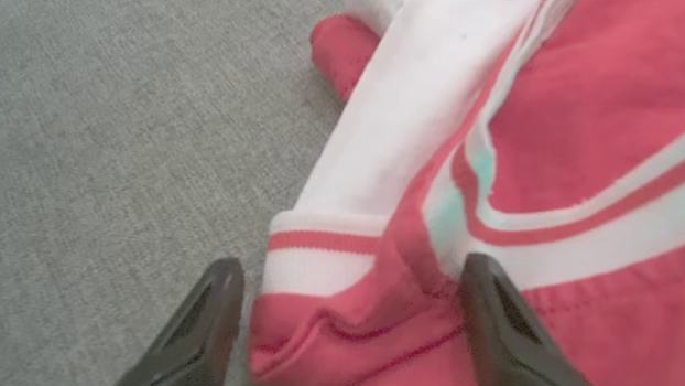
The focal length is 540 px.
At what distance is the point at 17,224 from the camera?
13.3 centimetres

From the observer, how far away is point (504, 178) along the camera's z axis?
0.115 meters

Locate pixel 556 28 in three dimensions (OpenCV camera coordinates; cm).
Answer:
(5.2, -4.0, 13.3)

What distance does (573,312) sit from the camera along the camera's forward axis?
0.313 ft

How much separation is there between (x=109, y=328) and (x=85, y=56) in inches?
3.82

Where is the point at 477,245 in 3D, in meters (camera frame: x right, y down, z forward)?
(0.026, 0.010, 0.105)

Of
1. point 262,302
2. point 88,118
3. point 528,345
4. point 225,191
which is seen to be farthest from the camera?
point 88,118

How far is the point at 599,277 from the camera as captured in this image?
0.097 m

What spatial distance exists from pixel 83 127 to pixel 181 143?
3.1 centimetres

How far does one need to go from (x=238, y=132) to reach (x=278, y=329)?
2.48 inches

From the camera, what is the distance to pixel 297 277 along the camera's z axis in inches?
4.05

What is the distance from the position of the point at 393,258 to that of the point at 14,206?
3.97 inches

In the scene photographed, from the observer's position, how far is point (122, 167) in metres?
0.141

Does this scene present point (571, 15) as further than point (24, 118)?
No

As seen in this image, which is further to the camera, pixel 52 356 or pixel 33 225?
pixel 33 225

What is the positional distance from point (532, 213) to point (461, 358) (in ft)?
0.109

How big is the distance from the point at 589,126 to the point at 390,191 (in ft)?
0.144

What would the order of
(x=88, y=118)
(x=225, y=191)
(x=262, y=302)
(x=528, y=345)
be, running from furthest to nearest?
(x=88, y=118) → (x=225, y=191) → (x=262, y=302) → (x=528, y=345)

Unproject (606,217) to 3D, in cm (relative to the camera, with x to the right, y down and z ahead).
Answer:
(5.0, 0.5, 10.2)

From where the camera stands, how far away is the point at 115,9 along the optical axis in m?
0.188

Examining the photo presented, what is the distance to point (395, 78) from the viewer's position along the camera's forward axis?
123 mm

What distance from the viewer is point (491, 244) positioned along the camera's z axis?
0.348 feet

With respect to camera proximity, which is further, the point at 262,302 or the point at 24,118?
the point at 24,118
